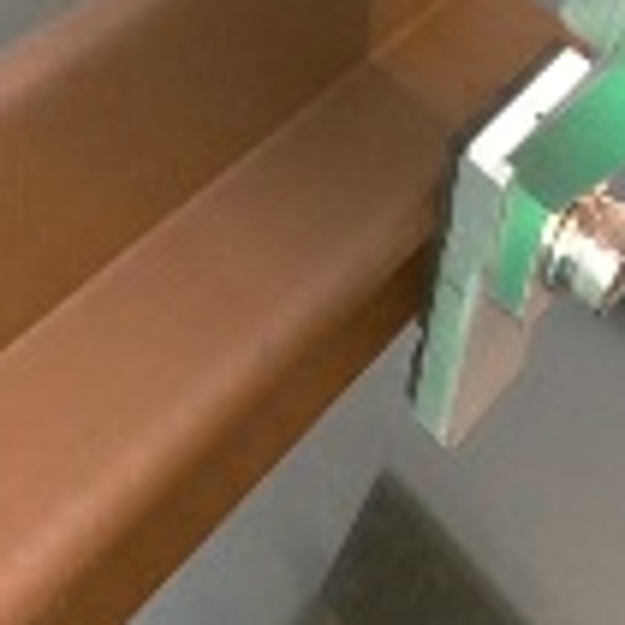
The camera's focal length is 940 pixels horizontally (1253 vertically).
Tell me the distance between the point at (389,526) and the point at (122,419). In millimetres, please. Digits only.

199

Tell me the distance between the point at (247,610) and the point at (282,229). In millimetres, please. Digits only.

209

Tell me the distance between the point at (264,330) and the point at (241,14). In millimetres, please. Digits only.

32

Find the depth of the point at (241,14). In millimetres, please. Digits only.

117

